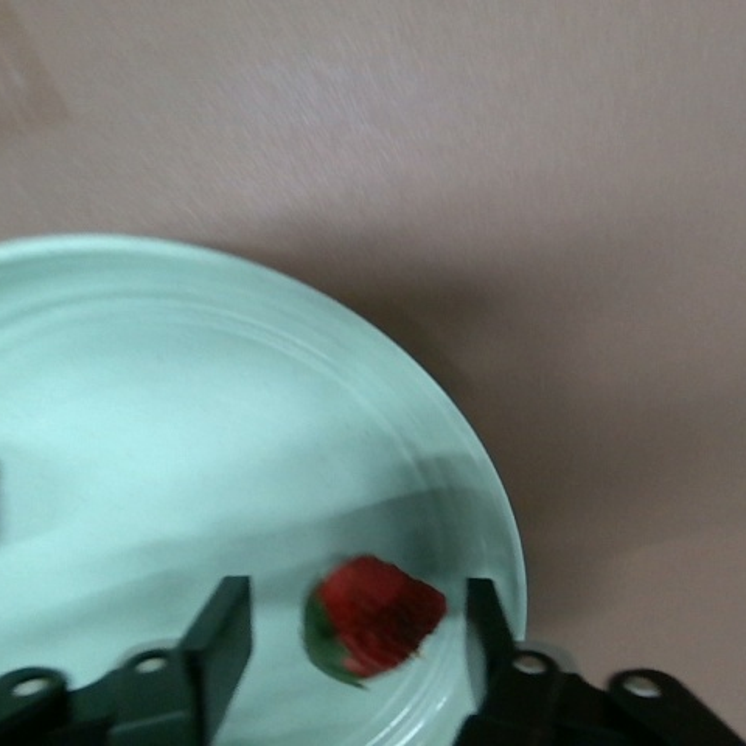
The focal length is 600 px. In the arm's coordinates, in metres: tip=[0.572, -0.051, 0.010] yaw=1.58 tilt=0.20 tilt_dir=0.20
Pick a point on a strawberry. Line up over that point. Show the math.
Strawberry: pixel (372, 620)
Going straight down, the gripper lands at: (357, 607)
Offset right in the image ~ 0.004 m
Offset up in the image ~ 0.003 m
Image right, in the arm's axes = (cos(yaw), sin(yaw)) = (cos(1.58), sin(1.58)) = (-0.009, 1.000)
Image up, in the arm's axes = (-sin(yaw), cos(yaw)) = (-1.000, -0.009)
Move = offset right * image right + offset up * image up = 0.004 * (-0.009, 1.000) + 0.003 * (-1.000, -0.009) = (-0.003, 0.004) m
New position = tip + move = (0.572, -0.051) + (-0.003, 0.004) = (0.569, -0.047) m
Distance to move = sqrt((-0.003)**2 + 0.004**2) = 0.005 m
Already lined up (within 0.02 m)? 0.005 < 0.02, so yes
